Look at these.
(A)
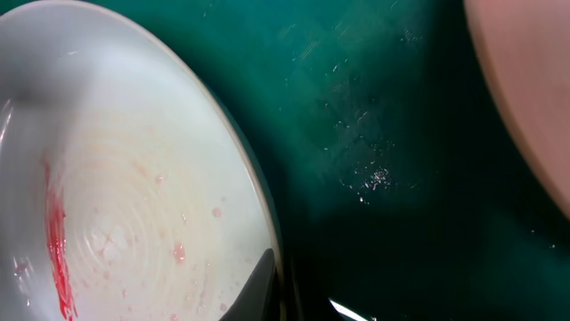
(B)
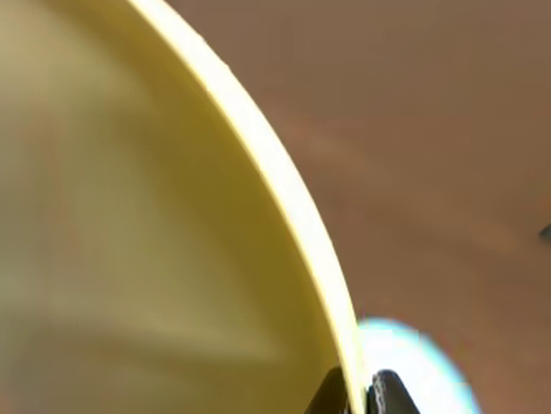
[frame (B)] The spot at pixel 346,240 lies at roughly 54.8 centimeters from the camera.
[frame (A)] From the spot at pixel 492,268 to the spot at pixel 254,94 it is 8.5 centimeters.
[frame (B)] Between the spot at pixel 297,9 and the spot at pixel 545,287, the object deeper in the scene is the spot at pixel 545,287.
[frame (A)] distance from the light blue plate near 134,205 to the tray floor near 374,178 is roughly 10.0 centimeters
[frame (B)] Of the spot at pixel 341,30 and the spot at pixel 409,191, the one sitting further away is the spot at pixel 409,191.
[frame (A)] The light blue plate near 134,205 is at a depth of 12.4 centimeters.
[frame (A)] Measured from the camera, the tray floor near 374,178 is 8.5 centimeters away.
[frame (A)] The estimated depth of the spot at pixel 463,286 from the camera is 7.8 centimeters.
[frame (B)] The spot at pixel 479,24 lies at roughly 57.3 centimeters from the camera.
